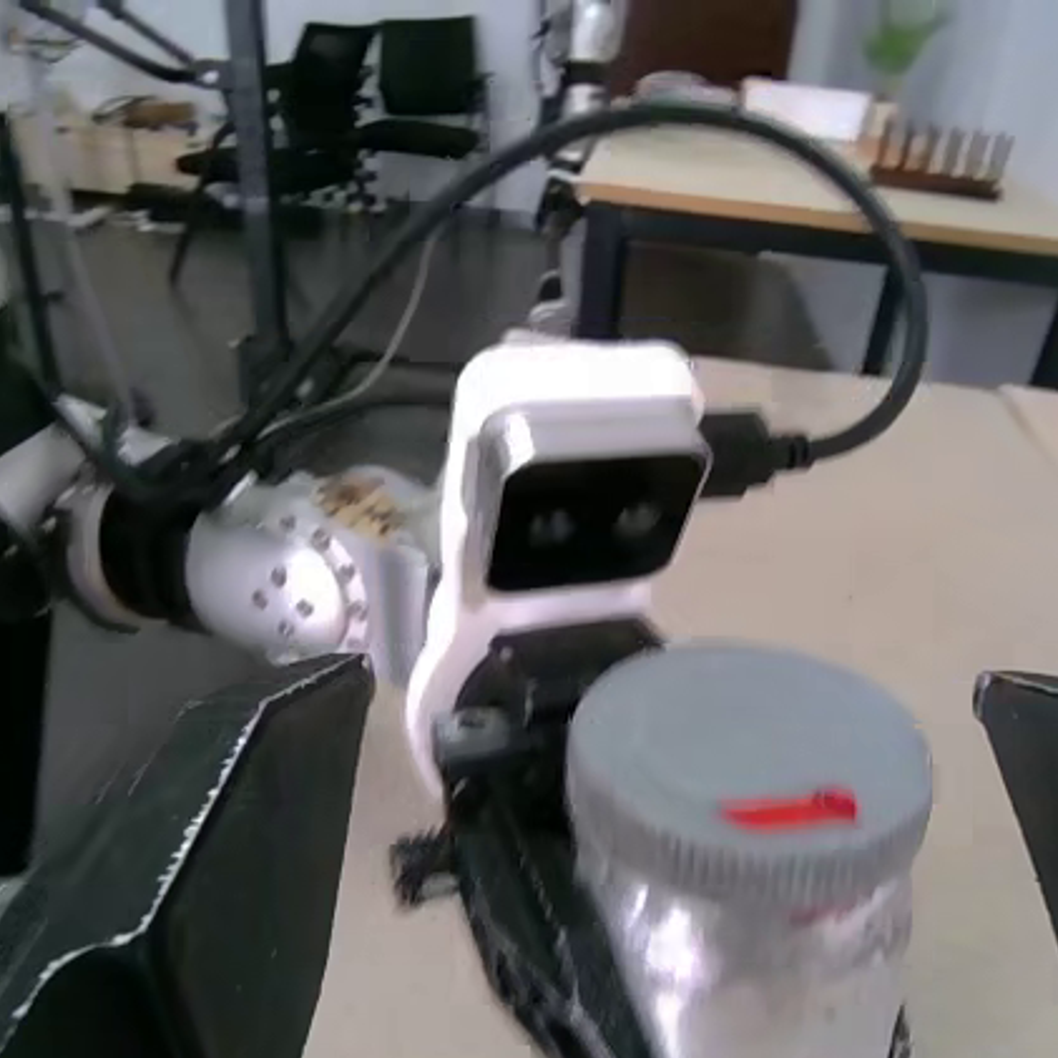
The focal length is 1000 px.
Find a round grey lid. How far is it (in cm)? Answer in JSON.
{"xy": [737, 772], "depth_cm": 12.6}
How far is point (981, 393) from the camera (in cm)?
78.5
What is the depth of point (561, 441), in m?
0.179
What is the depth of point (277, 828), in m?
0.075
